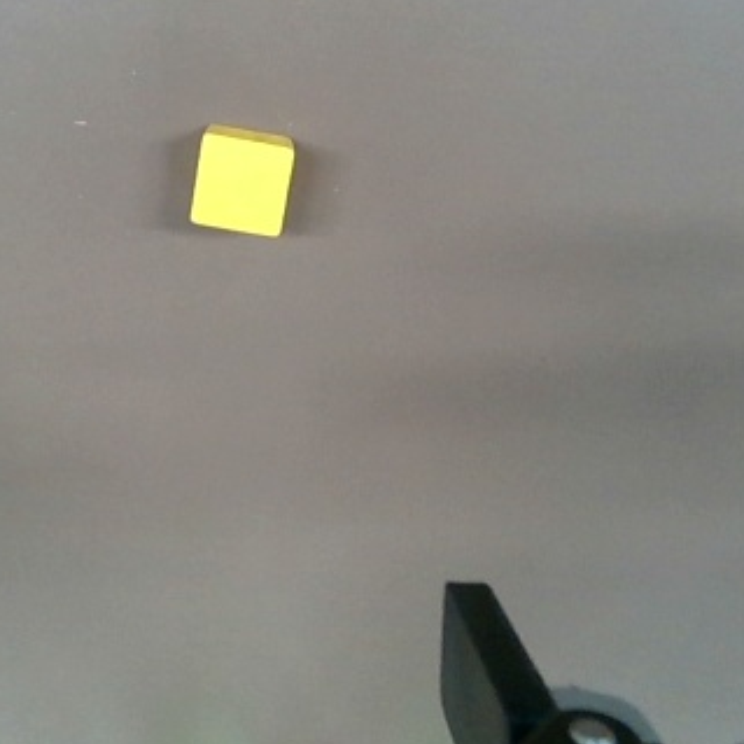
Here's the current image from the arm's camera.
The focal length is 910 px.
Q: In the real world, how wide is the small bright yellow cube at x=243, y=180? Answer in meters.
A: ~0.049 meters
